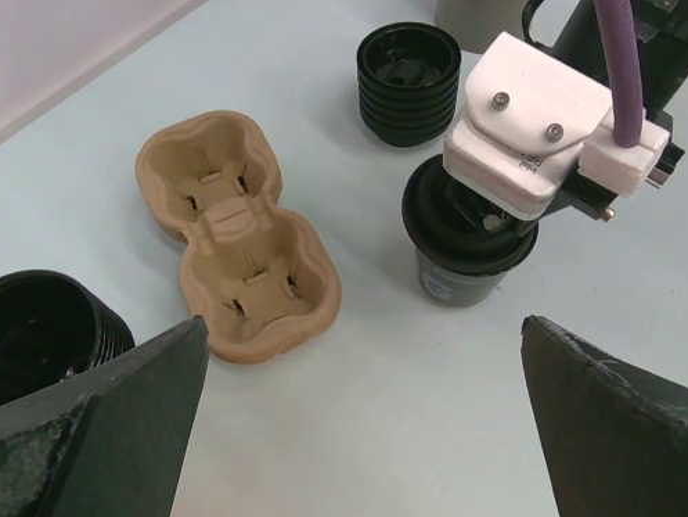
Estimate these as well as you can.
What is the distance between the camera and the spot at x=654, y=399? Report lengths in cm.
8.6cm
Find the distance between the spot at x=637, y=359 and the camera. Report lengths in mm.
408mm
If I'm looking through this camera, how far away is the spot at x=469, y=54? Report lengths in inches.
22.3in
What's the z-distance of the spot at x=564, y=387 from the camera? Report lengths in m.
0.116m
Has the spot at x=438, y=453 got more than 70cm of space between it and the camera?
Nope
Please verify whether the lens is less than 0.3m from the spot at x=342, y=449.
Nope
